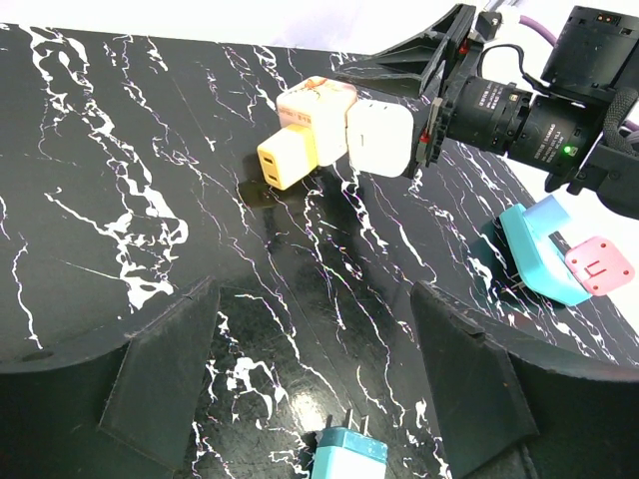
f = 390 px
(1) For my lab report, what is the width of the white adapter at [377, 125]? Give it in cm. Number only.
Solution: 5.8
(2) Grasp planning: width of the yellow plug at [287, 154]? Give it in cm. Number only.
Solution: 5.2
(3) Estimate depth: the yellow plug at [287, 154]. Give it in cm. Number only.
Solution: 32.1
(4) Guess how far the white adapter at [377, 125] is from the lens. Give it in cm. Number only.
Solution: 33.6
